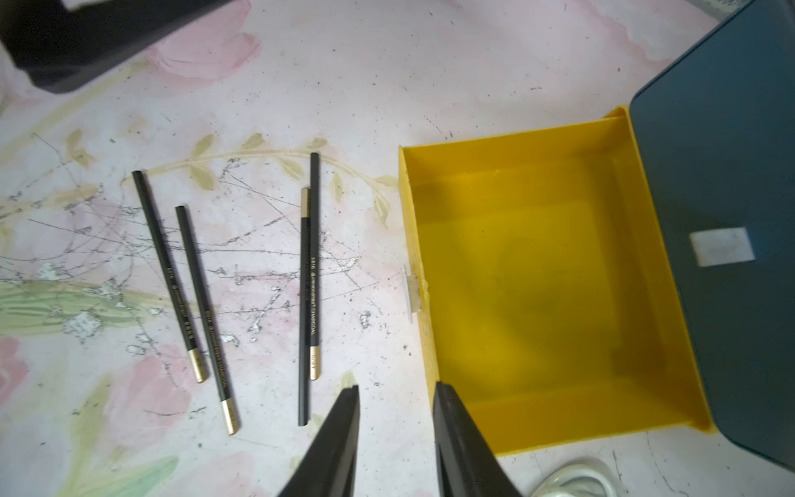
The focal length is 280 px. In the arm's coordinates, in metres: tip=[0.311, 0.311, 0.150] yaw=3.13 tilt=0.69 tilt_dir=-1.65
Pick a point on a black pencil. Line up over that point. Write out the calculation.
Black pencil: pixel (208, 319)
Spot straight below the gripper: (386, 348)
Gap right in the picture ≈ -0.143 m
Gap up in the picture ≈ 0.019 m
Picture right, in the arm's axes = (cos(yaw), sin(yaw)) = (cos(3.13), sin(3.13)) = (-1.000, 0.012)
Picture up, in the arm's axes = (-sin(yaw), cos(yaw)) = (-0.012, -1.000)
Move = gap right × picture right + gap up × picture up = -0.143 × (-1.000, 0.012) + 0.019 × (-0.012, -1.000) = (0.143, -0.021) m
New position = tip + move = (0.311, 0.311) + (0.143, -0.021) = (0.454, 0.290) m
Distance to move = √(0.143² + (-0.021)²) = 0.145 m
Lined up before moving (within 0.02 m)? 0.145 ≥ 0.02, so no
